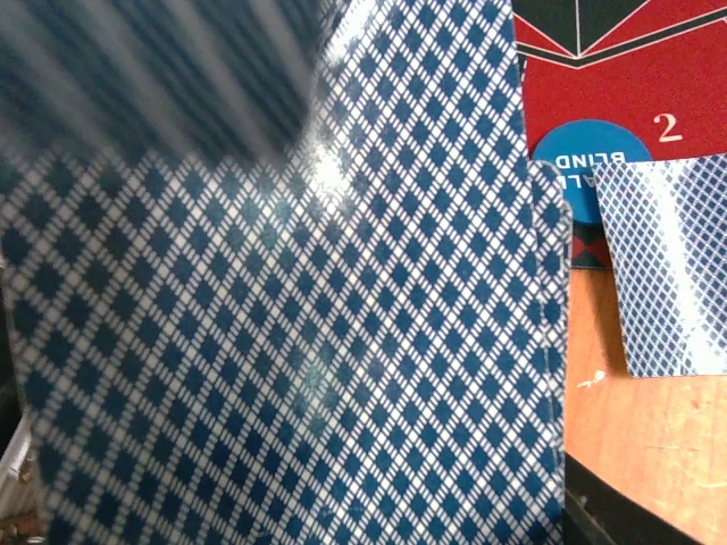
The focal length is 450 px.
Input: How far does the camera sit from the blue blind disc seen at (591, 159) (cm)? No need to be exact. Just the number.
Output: 18
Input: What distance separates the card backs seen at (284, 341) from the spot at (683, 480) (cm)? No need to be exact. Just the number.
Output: 17
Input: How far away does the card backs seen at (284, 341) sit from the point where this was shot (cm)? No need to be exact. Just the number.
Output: 6
